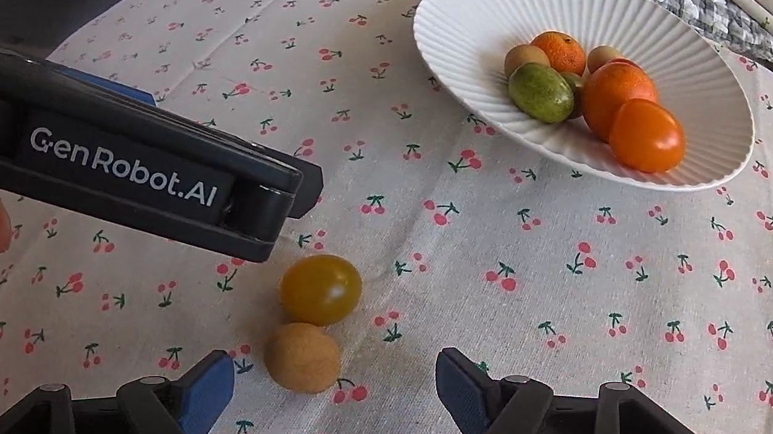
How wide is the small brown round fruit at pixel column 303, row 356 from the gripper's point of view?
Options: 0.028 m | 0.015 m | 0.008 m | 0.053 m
0.028 m
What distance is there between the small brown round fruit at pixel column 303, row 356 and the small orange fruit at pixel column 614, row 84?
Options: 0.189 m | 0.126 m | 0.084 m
0.189 m
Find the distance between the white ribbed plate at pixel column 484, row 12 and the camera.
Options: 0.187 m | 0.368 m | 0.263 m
0.263 m
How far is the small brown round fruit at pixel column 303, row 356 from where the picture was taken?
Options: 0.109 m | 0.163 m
0.163 m
